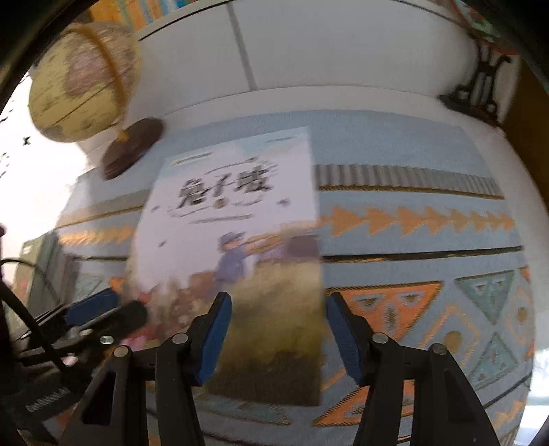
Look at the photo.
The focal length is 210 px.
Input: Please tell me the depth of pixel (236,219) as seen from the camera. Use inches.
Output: 6.3 inches
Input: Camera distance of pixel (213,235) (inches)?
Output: 6.2 inches
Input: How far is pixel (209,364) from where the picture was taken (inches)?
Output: 2.9 inches
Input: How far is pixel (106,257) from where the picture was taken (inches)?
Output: 6.8 inches
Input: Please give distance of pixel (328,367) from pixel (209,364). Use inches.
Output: 2.8 inches
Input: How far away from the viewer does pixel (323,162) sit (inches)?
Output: 6.9 inches
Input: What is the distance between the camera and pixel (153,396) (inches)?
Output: 4.2 inches
